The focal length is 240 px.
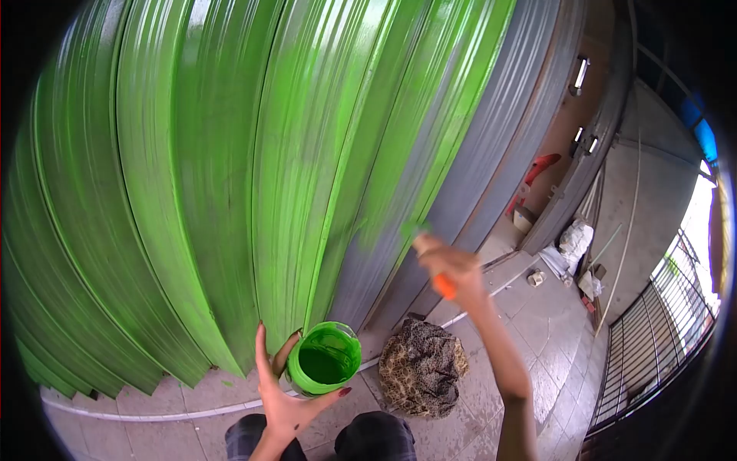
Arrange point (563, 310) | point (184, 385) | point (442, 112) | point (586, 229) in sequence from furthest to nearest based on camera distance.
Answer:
point (586, 229)
point (563, 310)
point (184, 385)
point (442, 112)

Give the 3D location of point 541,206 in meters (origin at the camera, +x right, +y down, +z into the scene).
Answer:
(1.760, -0.328, 1.873)

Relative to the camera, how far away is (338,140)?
9.08 inches

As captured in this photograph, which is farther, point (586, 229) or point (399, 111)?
point (586, 229)

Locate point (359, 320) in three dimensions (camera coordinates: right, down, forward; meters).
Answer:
(-0.018, 0.213, 0.598)

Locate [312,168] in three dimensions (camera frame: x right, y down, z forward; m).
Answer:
(-0.060, -0.079, 0.252)

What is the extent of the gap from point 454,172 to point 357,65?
0.316m

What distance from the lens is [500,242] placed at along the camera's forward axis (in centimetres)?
147.5

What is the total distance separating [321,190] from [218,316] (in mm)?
258

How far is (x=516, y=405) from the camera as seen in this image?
0.247 metres

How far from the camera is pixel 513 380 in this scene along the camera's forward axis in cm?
27.4

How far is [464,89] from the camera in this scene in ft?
0.856

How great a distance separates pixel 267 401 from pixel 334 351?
0.466 ft

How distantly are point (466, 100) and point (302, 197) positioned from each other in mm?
263

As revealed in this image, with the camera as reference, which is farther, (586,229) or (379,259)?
(586,229)

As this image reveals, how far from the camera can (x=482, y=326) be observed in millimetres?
307

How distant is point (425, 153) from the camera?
329 millimetres

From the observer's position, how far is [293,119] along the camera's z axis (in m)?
0.218

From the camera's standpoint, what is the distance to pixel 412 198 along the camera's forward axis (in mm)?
377

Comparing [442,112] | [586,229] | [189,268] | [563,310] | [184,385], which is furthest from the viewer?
[586,229]

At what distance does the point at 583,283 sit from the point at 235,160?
232.9 centimetres

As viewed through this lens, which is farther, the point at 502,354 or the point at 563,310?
the point at 563,310

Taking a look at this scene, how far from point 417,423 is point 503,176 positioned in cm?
78.3
